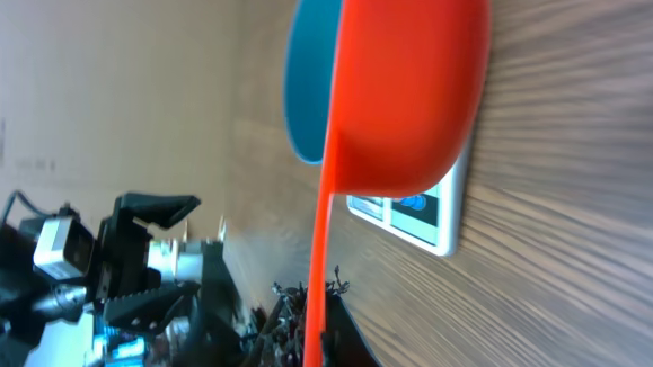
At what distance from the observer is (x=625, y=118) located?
0.629 feet

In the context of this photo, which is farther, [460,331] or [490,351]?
[460,331]

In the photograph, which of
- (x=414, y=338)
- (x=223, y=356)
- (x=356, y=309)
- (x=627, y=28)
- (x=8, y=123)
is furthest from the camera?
(x=8, y=123)

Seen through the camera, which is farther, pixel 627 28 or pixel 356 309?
pixel 356 309

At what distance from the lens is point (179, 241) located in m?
1.059

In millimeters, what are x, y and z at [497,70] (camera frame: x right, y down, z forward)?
(123, -82, 262)

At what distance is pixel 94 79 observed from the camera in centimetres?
85.5

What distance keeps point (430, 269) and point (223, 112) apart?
2.787ft

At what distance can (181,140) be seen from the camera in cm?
99.3

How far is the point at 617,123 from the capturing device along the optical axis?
195 mm

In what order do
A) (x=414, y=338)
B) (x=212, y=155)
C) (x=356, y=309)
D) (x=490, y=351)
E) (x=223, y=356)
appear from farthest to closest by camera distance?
(x=212, y=155)
(x=223, y=356)
(x=356, y=309)
(x=414, y=338)
(x=490, y=351)

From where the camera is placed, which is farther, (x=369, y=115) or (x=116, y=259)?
(x=116, y=259)

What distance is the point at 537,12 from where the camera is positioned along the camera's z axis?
23.6 cm

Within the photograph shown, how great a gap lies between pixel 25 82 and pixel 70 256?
2.410 ft

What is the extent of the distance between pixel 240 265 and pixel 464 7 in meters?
0.889

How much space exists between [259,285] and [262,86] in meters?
0.430

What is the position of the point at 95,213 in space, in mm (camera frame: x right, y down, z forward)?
(-603, 78, 939)

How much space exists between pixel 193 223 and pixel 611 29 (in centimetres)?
103.8

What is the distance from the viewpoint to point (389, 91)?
93 mm

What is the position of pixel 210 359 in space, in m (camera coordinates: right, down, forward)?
(-0.174, 0.263, 0.547)

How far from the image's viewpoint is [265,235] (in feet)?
2.429

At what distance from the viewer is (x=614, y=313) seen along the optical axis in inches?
7.64
